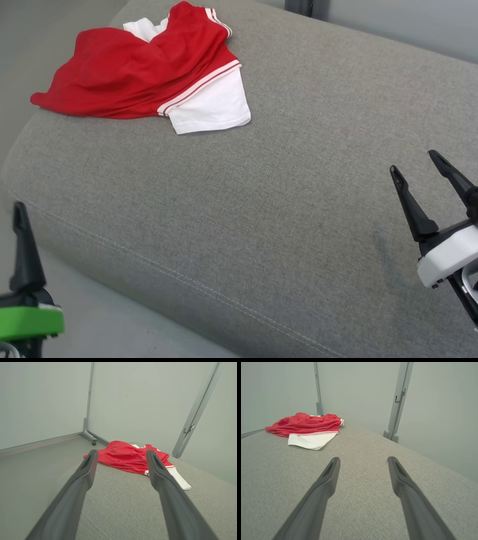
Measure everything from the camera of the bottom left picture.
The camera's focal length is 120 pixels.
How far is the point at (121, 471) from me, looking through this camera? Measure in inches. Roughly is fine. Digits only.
15
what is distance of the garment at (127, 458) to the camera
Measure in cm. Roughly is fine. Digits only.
41
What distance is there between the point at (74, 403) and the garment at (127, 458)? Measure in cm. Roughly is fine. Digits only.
84
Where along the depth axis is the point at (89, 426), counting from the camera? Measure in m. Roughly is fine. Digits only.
1.21
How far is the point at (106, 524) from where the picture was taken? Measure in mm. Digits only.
257
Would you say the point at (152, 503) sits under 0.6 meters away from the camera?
yes
